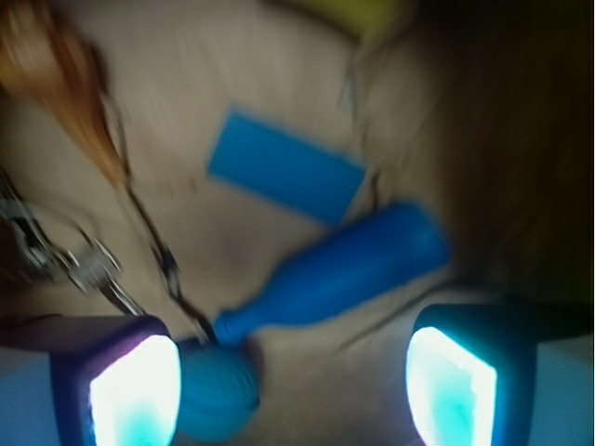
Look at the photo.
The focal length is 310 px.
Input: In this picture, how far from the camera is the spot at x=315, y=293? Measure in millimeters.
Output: 108mm from the camera.
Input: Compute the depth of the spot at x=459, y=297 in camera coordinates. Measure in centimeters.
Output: It's about 12.3cm away.
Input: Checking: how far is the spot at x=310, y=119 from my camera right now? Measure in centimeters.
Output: 9.9cm or so.
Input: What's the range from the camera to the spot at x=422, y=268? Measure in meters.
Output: Roughly 0.107m from the viewpoint.
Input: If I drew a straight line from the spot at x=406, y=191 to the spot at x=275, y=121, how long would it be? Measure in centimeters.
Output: I get 5.3cm.
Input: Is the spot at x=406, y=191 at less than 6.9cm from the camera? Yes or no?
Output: No.
